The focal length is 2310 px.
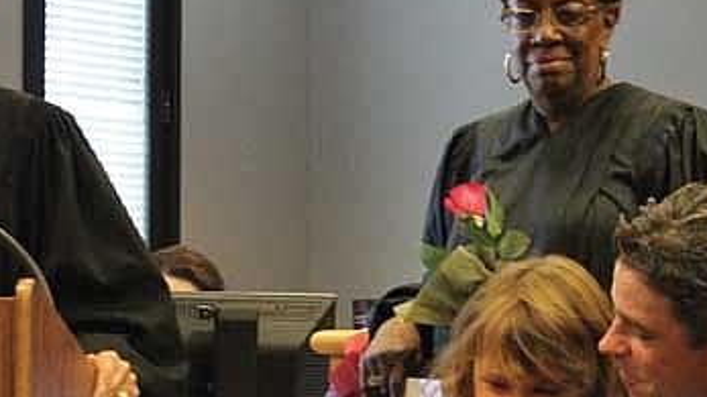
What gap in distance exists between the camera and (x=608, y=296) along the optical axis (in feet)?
10.8

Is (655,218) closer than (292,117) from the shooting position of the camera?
Yes

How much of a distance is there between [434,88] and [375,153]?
0.38 m

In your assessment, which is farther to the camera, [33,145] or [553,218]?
[553,218]

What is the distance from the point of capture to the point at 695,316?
235 centimetres

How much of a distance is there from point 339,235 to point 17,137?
21.2ft

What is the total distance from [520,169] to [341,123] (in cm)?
558

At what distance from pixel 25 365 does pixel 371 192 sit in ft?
23.5

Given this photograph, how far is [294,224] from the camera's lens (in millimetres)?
9239

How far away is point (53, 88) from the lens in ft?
26.5

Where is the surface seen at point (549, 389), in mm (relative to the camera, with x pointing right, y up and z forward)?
(253, -248, 3002)

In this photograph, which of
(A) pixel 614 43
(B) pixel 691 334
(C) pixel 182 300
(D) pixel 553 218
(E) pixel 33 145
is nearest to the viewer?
(B) pixel 691 334

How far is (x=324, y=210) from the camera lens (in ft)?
30.4

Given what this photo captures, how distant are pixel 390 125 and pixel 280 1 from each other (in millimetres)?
662

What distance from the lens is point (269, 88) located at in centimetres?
912

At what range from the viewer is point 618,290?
2433mm

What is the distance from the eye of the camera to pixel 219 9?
8836 mm

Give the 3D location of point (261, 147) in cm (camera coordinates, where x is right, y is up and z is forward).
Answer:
(-36, 20, 905)

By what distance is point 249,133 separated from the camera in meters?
9.00

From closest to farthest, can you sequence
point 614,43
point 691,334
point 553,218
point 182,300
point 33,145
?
point 691,334 < point 33,145 < point 553,218 < point 182,300 < point 614,43

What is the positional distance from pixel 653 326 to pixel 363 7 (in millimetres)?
6863

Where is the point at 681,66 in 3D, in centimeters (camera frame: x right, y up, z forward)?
(117, 47, 830)

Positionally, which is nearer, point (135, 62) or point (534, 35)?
point (534, 35)
